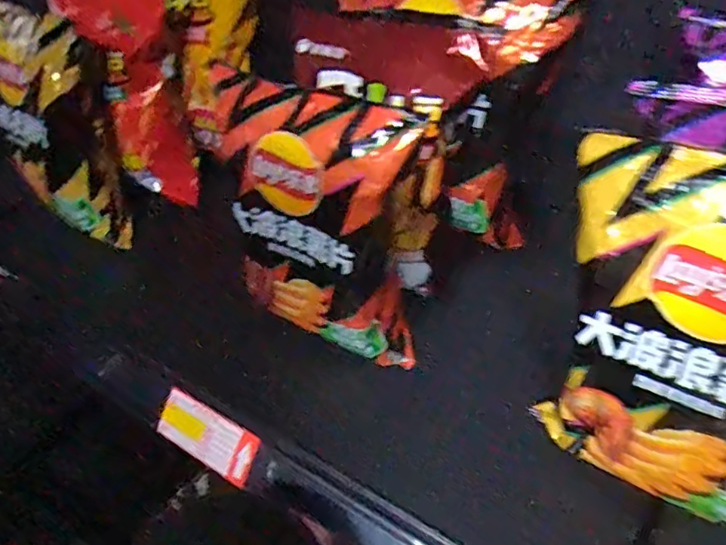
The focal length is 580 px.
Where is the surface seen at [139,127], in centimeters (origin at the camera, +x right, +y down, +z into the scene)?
(-22.1, -14.3, 56.8)

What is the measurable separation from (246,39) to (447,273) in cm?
32.8

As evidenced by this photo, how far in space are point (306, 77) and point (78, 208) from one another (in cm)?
25.7

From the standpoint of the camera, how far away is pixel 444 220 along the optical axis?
49.8 cm

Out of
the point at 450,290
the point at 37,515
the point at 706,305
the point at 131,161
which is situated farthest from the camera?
the point at 131,161

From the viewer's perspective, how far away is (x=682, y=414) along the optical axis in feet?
0.978

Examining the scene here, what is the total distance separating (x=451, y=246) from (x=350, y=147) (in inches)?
7.73

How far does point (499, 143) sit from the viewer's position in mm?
482

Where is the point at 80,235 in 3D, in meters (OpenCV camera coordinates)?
(-0.277, -0.036, 0.565)

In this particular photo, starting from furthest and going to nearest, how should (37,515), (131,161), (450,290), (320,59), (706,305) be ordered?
1. (131,161)
2. (450,290)
3. (320,59)
4. (37,515)
5. (706,305)

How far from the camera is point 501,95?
0.462 metres

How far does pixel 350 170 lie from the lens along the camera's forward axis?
0.345m

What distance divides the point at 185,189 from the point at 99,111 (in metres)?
0.120

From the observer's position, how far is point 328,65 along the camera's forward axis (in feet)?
1.403

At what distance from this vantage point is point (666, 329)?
0.956ft

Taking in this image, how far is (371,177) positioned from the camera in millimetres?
339

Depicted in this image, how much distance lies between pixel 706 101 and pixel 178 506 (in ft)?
1.424

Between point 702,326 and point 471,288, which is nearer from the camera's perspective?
point 702,326

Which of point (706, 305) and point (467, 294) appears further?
point (467, 294)

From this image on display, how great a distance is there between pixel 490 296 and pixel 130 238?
375mm

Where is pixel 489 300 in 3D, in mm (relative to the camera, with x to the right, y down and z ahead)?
(118, 26, 540)

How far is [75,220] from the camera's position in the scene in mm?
540

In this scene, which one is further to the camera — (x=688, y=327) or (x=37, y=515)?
(x=37, y=515)
